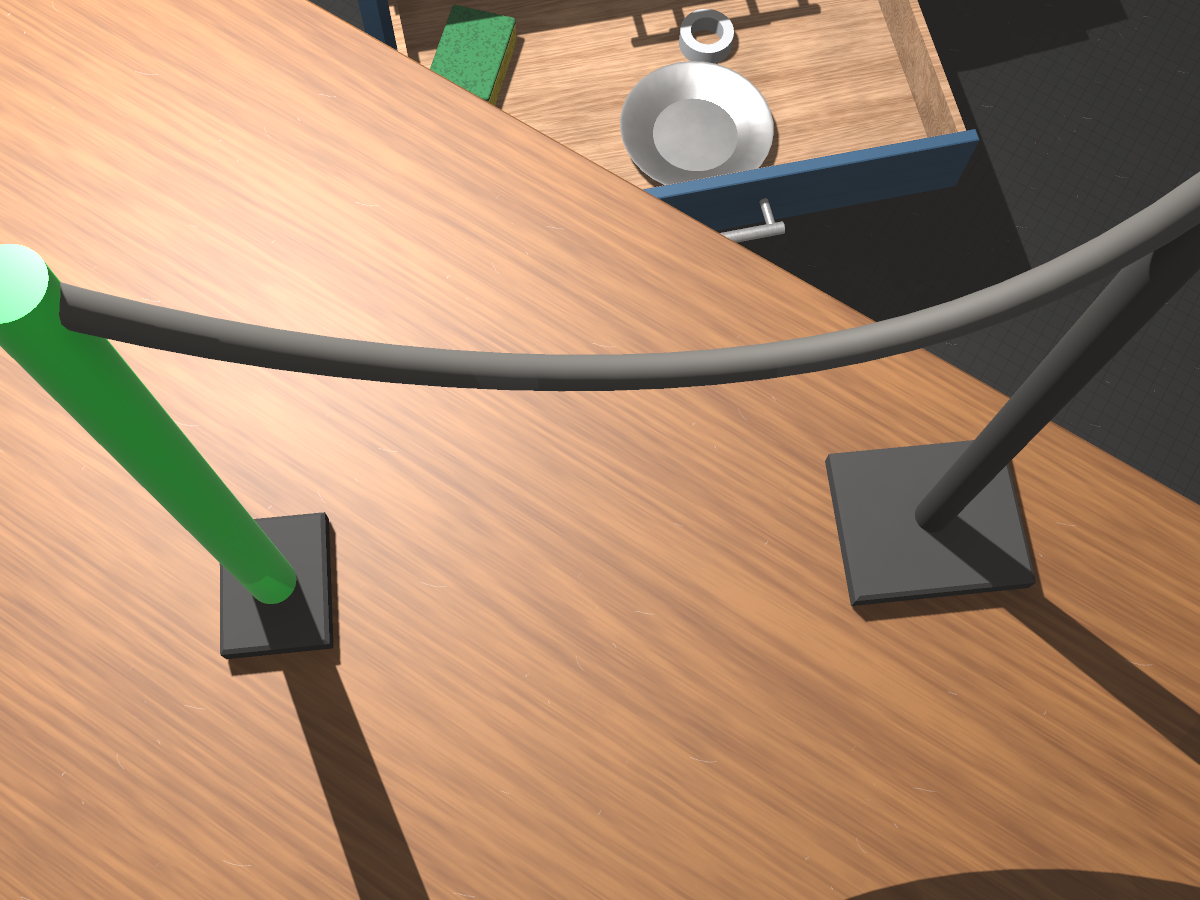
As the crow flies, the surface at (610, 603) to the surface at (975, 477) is nineteen centimetres.
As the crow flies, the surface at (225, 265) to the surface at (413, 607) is twenty-two centimetres.
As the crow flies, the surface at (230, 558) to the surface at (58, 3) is forty-one centimetres.
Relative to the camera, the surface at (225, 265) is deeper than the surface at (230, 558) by sixteen centimetres.
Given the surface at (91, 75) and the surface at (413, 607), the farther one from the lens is the surface at (91, 75).
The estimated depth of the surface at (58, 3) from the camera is seventy-five centimetres.
